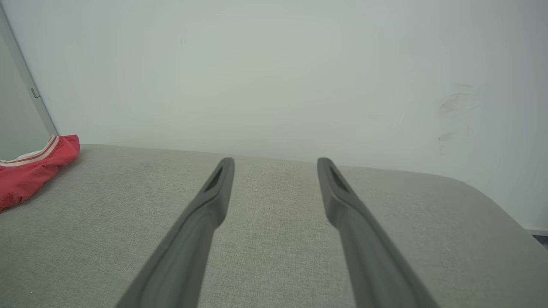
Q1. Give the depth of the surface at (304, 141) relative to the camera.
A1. 0.651m.

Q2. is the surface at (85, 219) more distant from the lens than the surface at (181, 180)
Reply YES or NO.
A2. NO

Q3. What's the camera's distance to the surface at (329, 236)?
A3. Roughly 0.276m.

